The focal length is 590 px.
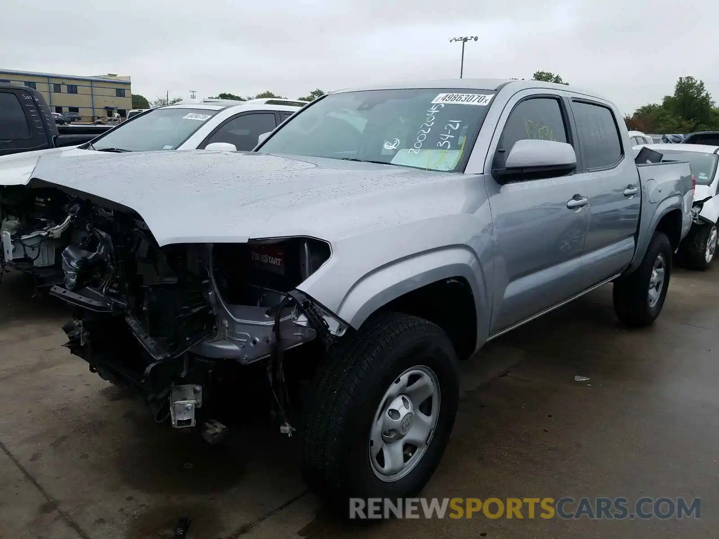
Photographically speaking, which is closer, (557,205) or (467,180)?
(467,180)

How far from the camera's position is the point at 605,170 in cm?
410

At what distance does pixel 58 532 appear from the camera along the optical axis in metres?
2.46

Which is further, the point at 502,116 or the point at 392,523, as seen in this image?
the point at 502,116

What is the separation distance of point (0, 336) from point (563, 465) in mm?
4214

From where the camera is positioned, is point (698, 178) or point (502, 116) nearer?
point (502, 116)

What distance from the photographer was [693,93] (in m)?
59.2

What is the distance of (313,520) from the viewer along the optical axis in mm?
2572

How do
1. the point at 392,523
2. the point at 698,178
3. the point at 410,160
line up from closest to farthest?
the point at 392,523, the point at 410,160, the point at 698,178

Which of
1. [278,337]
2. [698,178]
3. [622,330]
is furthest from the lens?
[698,178]

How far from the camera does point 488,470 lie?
9.83 feet

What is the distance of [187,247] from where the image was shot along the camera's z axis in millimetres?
2264

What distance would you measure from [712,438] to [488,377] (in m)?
1.39

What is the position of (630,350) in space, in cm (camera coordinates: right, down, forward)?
(221, 66, 482)

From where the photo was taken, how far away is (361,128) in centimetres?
355

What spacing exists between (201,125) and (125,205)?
3951 mm

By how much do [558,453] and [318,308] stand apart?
1.86m

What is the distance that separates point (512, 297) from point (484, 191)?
0.62 meters

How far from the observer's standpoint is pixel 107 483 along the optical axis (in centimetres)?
280

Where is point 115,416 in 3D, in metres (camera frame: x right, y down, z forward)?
(-1.42, 0.85, 3.43)

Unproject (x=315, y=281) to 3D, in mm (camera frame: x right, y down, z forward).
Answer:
(-153, 43, 2049)

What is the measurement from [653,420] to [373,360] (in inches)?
89.4

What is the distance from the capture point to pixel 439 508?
269 cm
